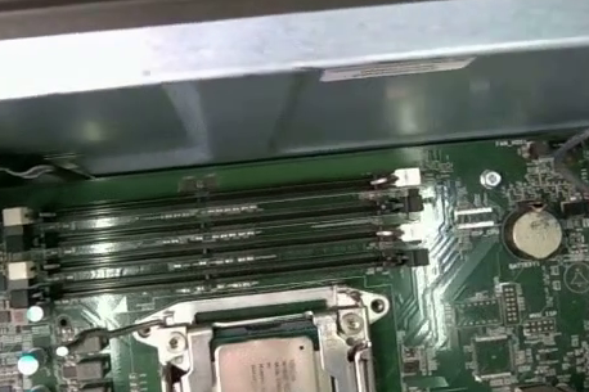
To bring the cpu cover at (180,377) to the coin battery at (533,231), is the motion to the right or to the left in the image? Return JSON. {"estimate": "right"}
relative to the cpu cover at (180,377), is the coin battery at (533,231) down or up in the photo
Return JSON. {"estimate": "up"}
